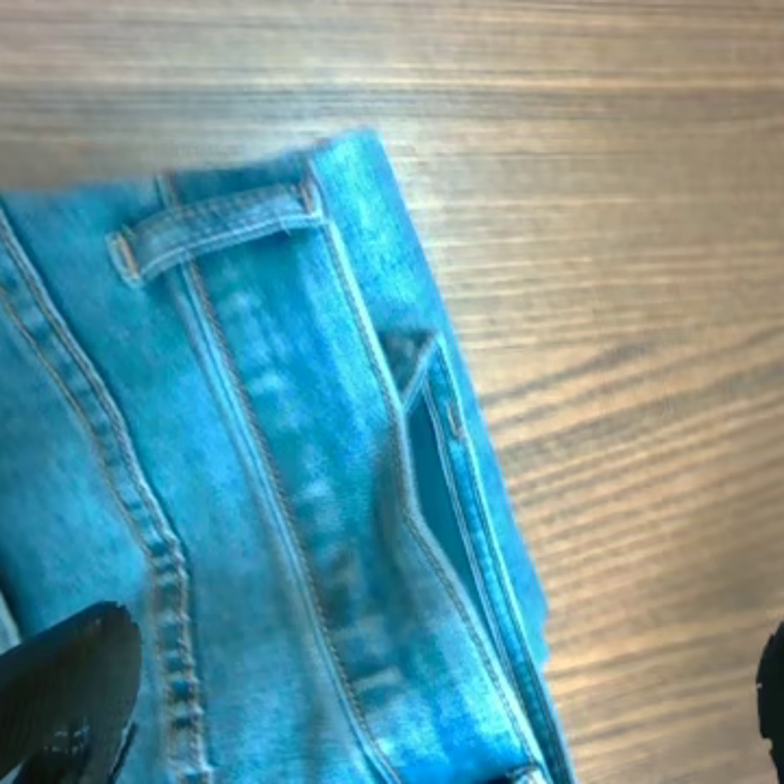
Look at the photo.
gripper approach offset of the denim at (116, 399):
8 cm
the denim at (116, 399) lateral side vs the fingertips:
left
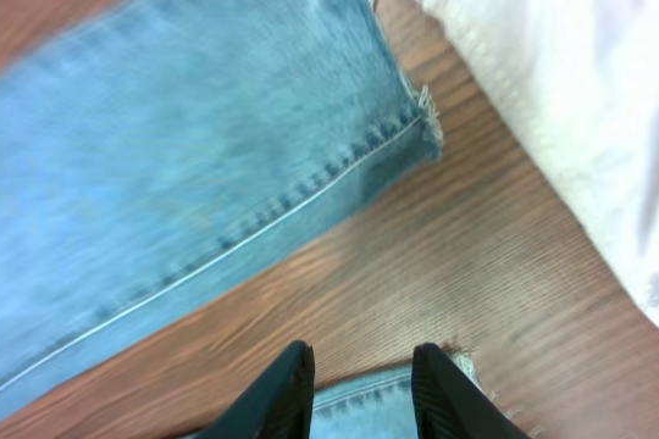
gripper approach offset of the cream fabric garment at (615, 78):
12 cm
the cream fabric garment at (615, 78) lateral side vs the fingertips:
right
